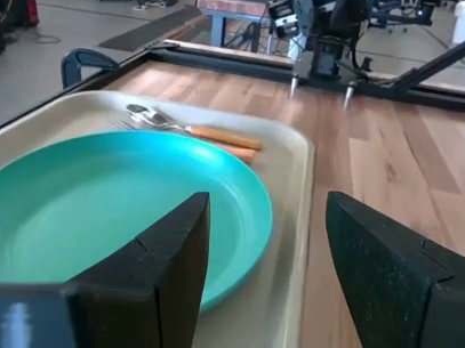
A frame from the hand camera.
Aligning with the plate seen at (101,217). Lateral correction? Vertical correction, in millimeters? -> Left 136 mm; down 120 mm.
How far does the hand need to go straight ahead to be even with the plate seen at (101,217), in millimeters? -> 196 mm.
